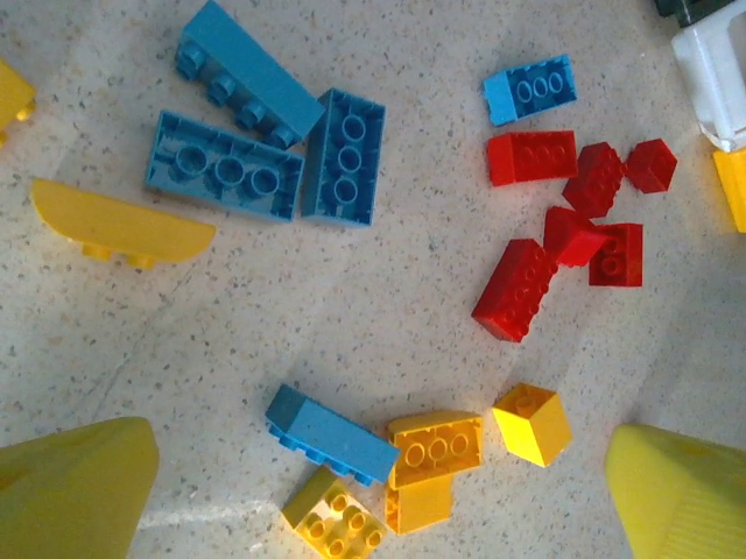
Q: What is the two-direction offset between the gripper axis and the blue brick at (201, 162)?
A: 79 mm to the left; 28 mm up
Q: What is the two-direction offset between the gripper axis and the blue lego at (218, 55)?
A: 68 mm to the left; 71 mm up
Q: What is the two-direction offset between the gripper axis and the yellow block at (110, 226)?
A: 101 mm to the left; 14 mm up
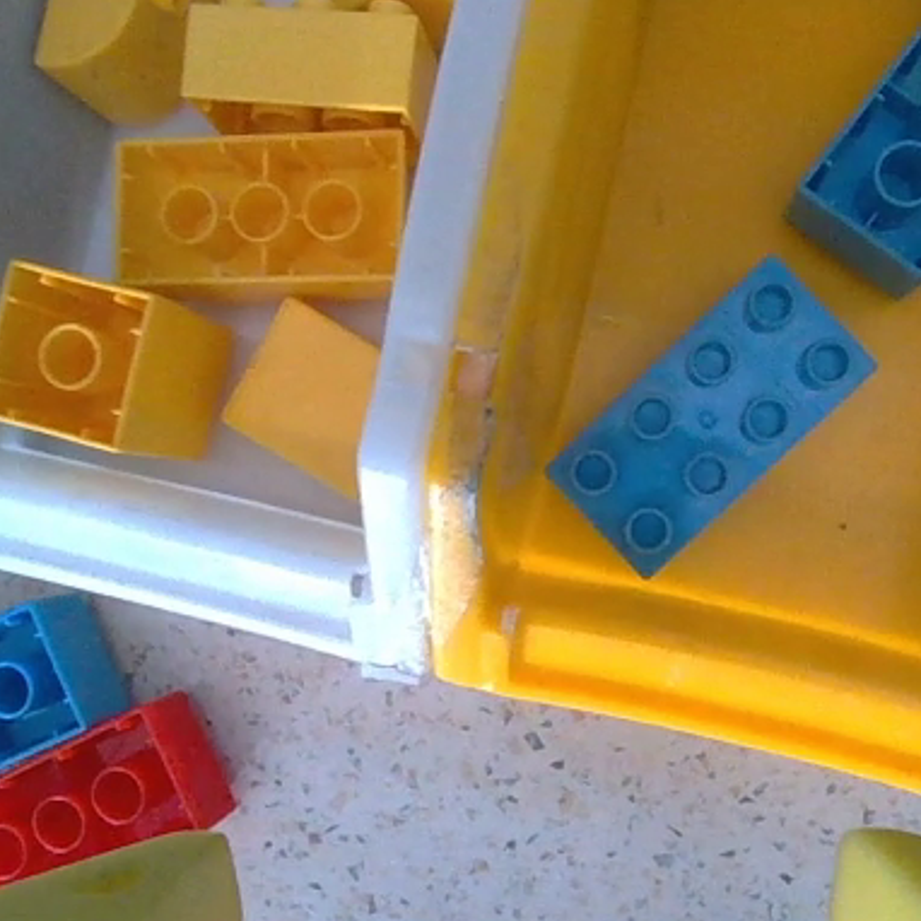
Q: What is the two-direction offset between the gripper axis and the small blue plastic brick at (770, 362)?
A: 48 mm to the right; 18 mm up
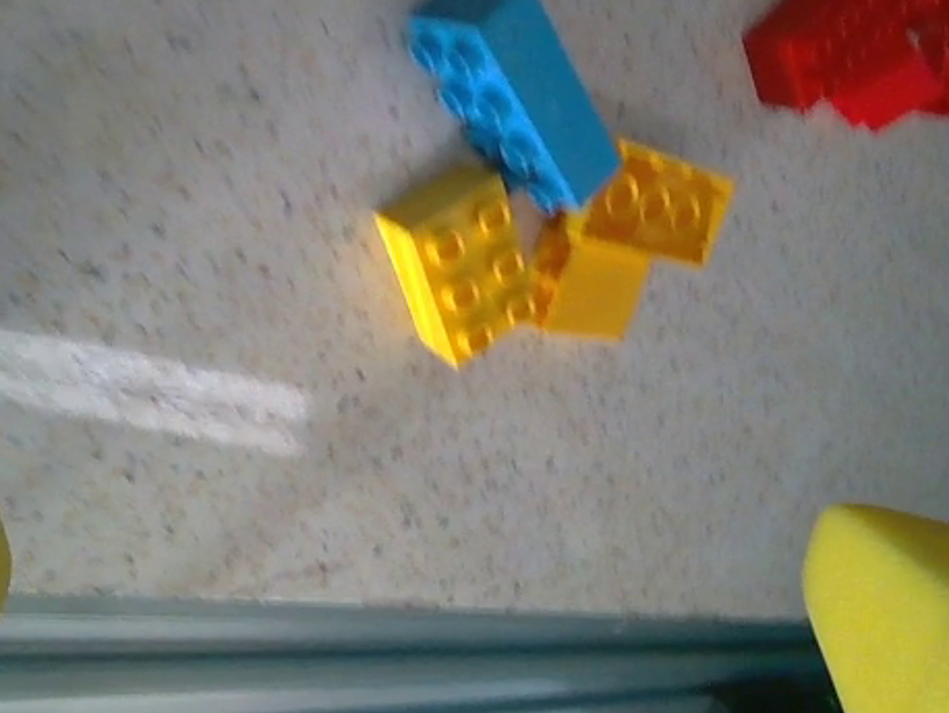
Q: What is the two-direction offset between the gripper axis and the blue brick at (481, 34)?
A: 17 mm to the right; 31 mm up
